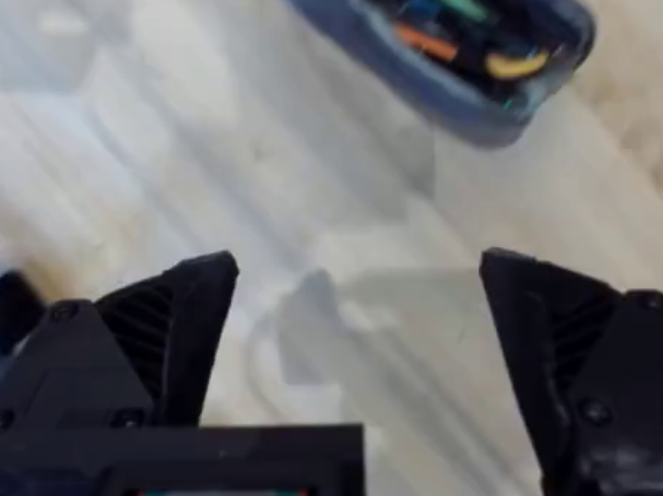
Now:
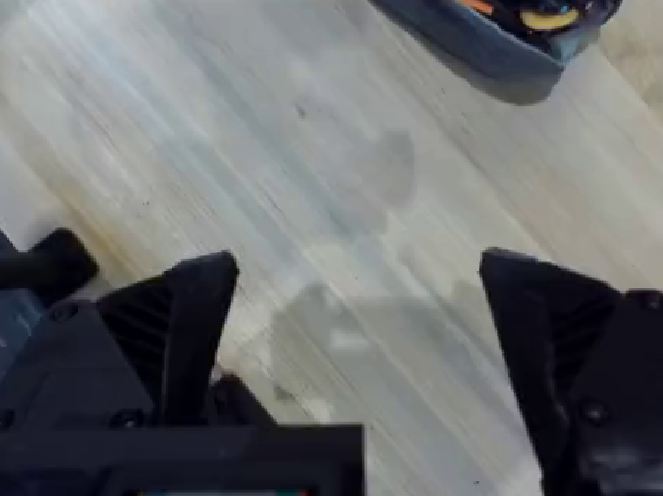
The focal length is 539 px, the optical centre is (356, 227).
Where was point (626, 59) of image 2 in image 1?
[603, 102]
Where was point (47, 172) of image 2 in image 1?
out of view
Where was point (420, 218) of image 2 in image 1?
[380, 267]
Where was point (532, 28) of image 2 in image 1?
[497, 74]
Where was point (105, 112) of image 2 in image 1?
[55, 152]
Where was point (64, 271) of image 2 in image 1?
[14, 315]
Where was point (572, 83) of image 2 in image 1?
[544, 126]
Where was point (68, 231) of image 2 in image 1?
[17, 274]
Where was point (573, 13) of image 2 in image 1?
[541, 60]
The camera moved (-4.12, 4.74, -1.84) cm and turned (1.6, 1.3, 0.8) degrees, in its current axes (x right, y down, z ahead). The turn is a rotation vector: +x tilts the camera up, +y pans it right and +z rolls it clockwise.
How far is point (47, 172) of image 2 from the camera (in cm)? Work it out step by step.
Same point in image 1: out of view, so can't triangulate
Depth ≈ 42.1 cm
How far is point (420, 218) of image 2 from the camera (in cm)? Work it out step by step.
Same point in image 1: (380, 267)
Lens distortion: small
Corrected for the turn = (380, 267) rotated by (-1.6, -1.3, -0.8) degrees = (368, 282)
Shift in y = 282 - 218 = 64 px
Pixels from centre = 282 - 227 = 55 px
Depth = (focal length * move down - pixels from centre * move ahead) / shift = (539 * 4.74 - 55 * (-1.84)) / 64 = (2554.86 - (-101.2)) / 64 = 2656.06 / 64 = 41.5 cm
